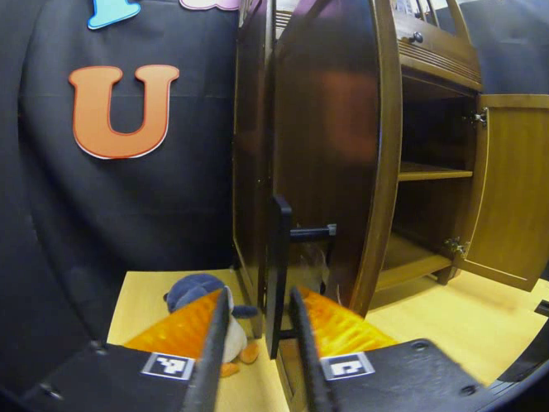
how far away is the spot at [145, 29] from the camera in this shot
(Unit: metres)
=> 0.518 m
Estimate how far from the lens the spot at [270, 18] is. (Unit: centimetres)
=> 27.8 cm
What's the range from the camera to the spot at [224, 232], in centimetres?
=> 80.5 cm
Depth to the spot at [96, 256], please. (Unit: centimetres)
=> 64.7 cm
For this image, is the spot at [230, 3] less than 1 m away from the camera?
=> Yes
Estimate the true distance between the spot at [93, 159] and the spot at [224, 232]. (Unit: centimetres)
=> 45.8 cm
